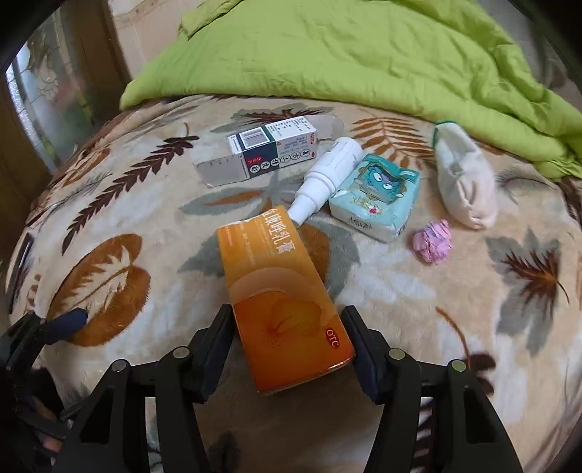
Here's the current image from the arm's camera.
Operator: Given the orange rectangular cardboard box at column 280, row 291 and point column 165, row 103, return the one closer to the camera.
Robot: The orange rectangular cardboard box at column 280, row 291.
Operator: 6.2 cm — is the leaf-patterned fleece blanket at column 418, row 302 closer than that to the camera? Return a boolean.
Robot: False
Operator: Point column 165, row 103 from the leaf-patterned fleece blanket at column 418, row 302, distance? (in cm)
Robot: 62.5 cm.
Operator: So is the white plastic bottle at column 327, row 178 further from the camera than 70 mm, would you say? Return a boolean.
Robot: True
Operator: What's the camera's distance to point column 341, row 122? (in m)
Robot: 0.252 m.
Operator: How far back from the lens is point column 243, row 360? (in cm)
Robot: 10.9 cm.
